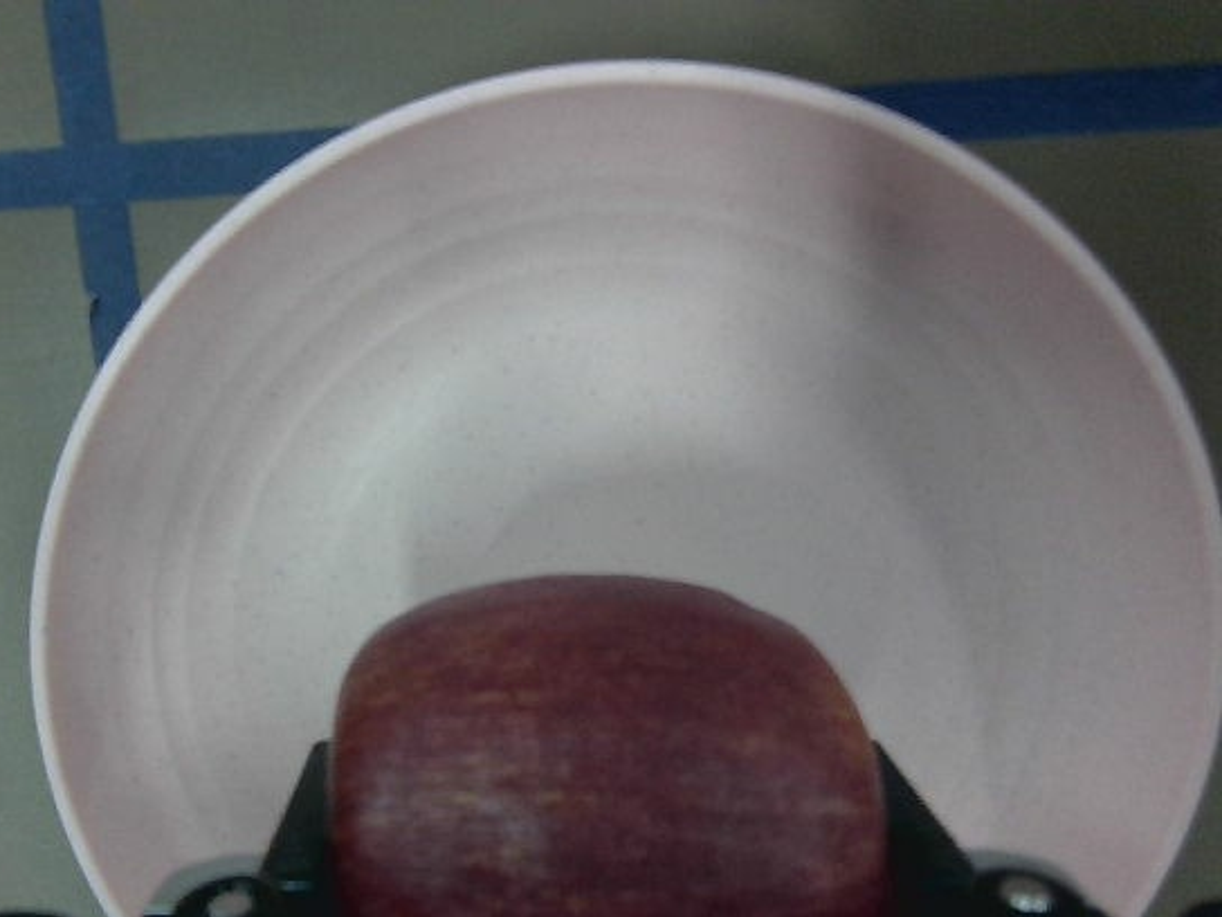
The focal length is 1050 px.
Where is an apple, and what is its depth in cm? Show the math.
Pixel: (605, 792)
Edge pixels: (331, 829), (883, 824)
Size in pixels = √((883 − 331)² + (829 − 824)²) = 552 px
Real size ≈ 6.1 cm
Distance from the camera = focal length × real size ÷ size in pixels = 1050 × 6.1 ÷ 552 = 11.6 cm
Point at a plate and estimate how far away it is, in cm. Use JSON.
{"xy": [699, 324], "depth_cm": 17.8}
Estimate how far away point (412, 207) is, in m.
0.162
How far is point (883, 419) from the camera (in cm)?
18.0
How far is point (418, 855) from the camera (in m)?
0.108
